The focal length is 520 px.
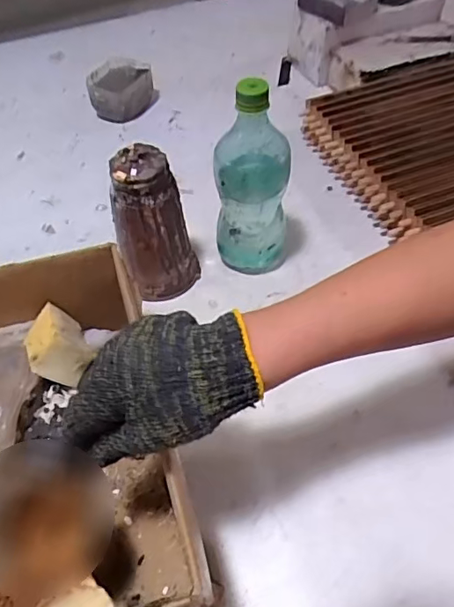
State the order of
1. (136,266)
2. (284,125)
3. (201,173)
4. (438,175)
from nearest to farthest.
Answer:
(136,266), (438,175), (201,173), (284,125)

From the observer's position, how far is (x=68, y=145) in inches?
32.03

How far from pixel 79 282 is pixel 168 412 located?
250 mm

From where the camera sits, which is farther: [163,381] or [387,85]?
[387,85]

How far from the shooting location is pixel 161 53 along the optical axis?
1.060 m

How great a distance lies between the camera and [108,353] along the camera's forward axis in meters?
0.306

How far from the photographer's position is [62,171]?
768 millimetres

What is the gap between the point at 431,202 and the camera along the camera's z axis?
2.009 ft

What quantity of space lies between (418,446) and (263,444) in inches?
5.60

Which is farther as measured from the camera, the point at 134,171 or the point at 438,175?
the point at 438,175

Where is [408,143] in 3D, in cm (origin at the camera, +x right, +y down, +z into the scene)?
(22.9, -20.0, 68.4)

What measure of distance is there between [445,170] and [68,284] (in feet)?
1.514

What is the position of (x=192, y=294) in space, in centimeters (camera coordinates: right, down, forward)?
(-4.0, -0.9, 59.4)

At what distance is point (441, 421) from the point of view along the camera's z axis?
0.499m

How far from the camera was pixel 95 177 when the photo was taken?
746 mm

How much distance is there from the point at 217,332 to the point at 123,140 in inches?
23.03

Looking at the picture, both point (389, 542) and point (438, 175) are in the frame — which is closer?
point (389, 542)

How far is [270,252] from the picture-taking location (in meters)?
0.593

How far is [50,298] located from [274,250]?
24.8 cm

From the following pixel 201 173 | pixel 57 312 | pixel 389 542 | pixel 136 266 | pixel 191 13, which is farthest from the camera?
pixel 191 13

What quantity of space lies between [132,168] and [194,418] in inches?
11.42

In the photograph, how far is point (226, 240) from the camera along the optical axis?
593 millimetres

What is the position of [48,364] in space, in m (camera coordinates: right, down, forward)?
(-0.157, 0.054, 0.448)
